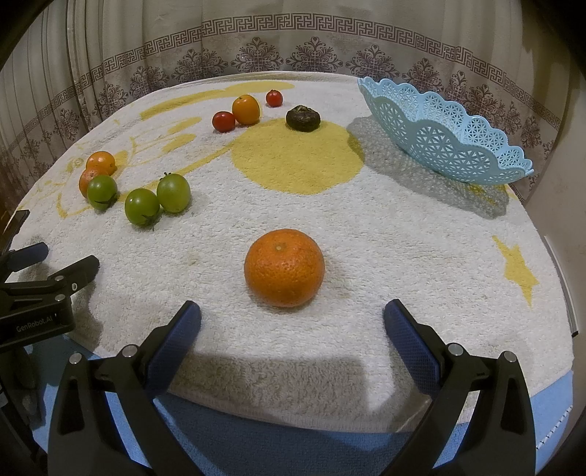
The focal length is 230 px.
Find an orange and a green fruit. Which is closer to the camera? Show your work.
Orange: at (284, 263), depth: about 9.5 cm
Green fruit: at (174, 192), depth: about 14.5 cm
Depths: 9.5 < 14.5
Answer: orange
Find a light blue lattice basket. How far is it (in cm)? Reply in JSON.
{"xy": [458, 144], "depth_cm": 11.4}
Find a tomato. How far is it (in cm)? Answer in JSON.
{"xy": [245, 108], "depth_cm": 23.3}
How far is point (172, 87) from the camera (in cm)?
43.3
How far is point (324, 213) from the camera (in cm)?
15.2
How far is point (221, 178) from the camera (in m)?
0.183
